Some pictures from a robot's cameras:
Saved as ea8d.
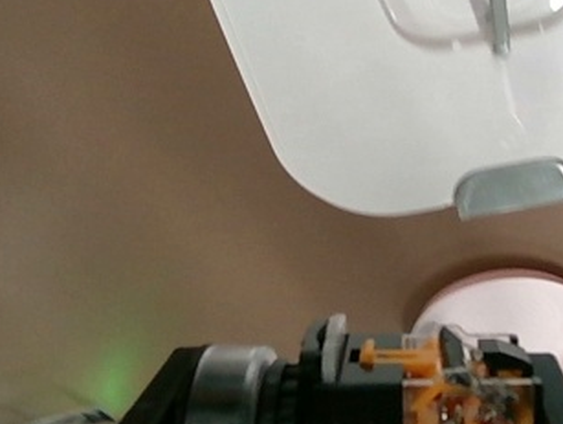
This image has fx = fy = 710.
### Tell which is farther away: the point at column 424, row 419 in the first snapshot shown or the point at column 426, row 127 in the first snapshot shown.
Of the point at column 424, row 419 in the first snapshot shown and the point at column 426, row 127 in the first snapshot shown, the one farther from the camera is the point at column 426, row 127 in the first snapshot shown.

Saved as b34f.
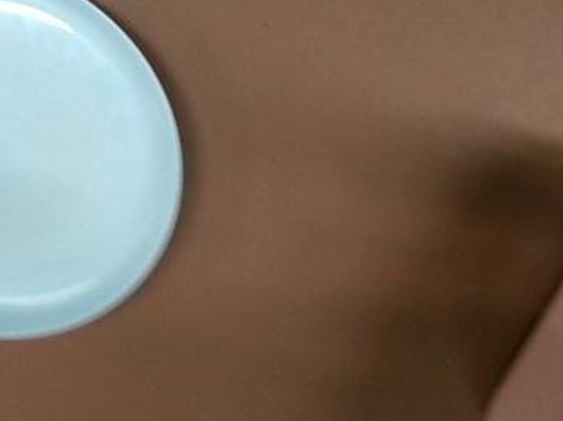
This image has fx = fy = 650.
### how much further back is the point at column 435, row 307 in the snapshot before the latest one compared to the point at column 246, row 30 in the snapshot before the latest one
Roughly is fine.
Along the viewing axis, the point at column 435, row 307 in the snapshot before the latest one lies beyond the point at column 246, row 30 in the snapshot before the latest one by 34 centimetres.

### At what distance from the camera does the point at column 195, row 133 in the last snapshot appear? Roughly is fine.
The distance from the camera to the point at column 195, row 133 in the last snapshot is 35 centimetres.

